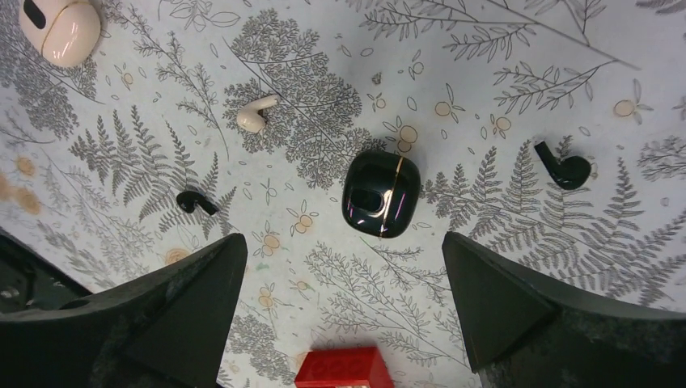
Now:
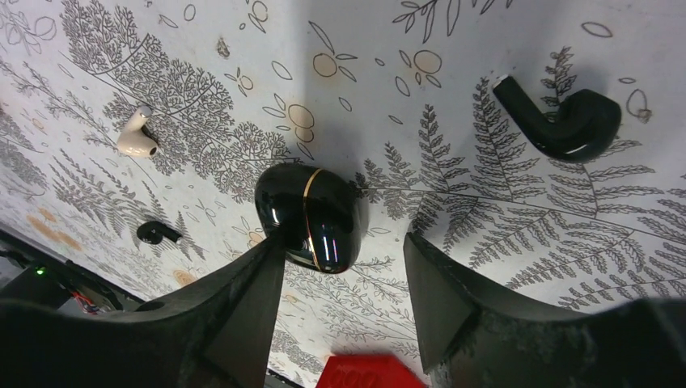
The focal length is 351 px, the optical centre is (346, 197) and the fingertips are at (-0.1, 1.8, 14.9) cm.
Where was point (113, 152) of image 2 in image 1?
[203, 121]
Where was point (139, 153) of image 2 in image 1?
[252, 127]
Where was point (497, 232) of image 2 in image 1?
[504, 234]
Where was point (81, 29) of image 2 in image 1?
[261, 30]
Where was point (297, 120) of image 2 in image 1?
[404, 135]
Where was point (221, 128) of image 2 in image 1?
[337, 127]
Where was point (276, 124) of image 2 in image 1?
[386, 135]
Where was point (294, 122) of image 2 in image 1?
[401, 136]
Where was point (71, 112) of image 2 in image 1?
[185, 80]
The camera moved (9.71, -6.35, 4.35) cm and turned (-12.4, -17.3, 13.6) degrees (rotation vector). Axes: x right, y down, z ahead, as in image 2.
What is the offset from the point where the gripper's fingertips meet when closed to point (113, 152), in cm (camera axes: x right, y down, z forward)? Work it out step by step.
Match in image 1: (203, 121)
Lens distortion: small
Corrected for the turn = (203, 121) rotated by (12.4, 17.3, -13.6) degrees = (289, 70)
Disparity in x = 289 - 113 = 176 px
Pixels from centre = 289 - 346 = -57 px
Depth = (focal length × move right - pixels from centre × move ahead) / disparity = (351 × 9.71 - (-57) × 4.35) / 176 = (3408.21 - (-247.95)) / 176 = 3656.16 / 176 = 20.8 cm
Right of the camera ≈ -14.0 cm
Down from the camera ≈ -2.7 cm
From the fingertips = (right, down, depth) - fingertips = (-14.0, -2.7, 20.8) - (-0.1, 1.8, 14.9) = (-13.9, -4.5, 5.9) cm
Between the fingers? no
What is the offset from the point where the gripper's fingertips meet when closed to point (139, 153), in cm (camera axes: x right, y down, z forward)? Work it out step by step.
Match in image 1: (252, 127)
Lens distortion: small
Corrected for the turn = (252, 127) rotated by (12.4, 17.3, -13.6) degrees = (334, 61)
Disparity in x = 334 - 139 = 195 px
Pixels from centre = 334 - 346 = -12 px
Depth = (focal length × move right - pixels from centre × move ahead) / disparity = (351 × 9.71 - (-12) × 4.35) / 195 = (3408.21 - (-52.2)) / 195 = 3460.41 / 195 = 17.7 cm
Right of the camera = (x - centre x) × depth / focal length = (139 - 346) × 17.7 / 351 = -10.4 cm
Down from the camera = (y - centre y) × depth / focal length = (153 - 197) × 17.7 / 351 = -2.2 cm
From the fingertips = (right, down, depth) - fingertips = (-10.4, -2.2, 17.7) - (-0.1, 1.8, 14.9) = (-10.3, -4.0, 2.8) cm
Between the fingers? no
